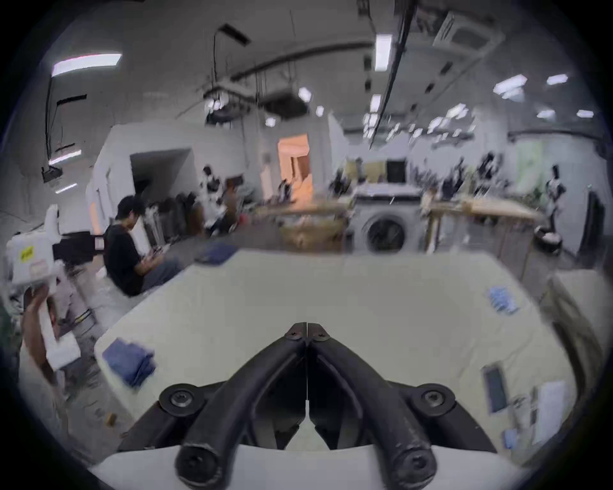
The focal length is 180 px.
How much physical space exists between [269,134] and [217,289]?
677.7cm

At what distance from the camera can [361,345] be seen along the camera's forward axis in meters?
0.501

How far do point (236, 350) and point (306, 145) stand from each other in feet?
21.582

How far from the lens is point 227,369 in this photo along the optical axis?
0.441 metres

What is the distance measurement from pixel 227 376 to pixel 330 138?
6.616 metres

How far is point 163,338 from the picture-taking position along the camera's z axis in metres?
0.517

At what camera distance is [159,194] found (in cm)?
499.1

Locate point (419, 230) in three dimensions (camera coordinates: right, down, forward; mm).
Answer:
(968, -129, 1364)

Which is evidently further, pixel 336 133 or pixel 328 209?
pixel 336 133

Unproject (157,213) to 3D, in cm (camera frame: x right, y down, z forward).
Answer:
(-351.9, -74.8, 330.5)

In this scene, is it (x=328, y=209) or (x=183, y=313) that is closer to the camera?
(x=183, y=313)

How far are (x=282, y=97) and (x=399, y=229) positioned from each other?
16.462 ft

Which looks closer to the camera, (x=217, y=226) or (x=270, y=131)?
(x=217, y=226)

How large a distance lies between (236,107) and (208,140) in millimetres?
1359

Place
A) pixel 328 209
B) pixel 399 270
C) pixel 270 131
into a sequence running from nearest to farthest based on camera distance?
pixel 399 270 → pixel 328 209 → pixel 270 131

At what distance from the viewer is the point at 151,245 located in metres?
3.236

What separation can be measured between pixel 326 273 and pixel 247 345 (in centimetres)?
52.3

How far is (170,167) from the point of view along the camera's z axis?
443.2cm

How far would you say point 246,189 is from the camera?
5.886 meters

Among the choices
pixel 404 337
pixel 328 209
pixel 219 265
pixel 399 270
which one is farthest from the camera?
pixel 328 209

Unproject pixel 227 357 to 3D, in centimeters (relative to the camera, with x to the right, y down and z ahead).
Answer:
(-25.7, 36.6, 48.5)

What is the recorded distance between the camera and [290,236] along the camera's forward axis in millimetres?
1914

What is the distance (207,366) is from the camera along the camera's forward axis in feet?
1.455
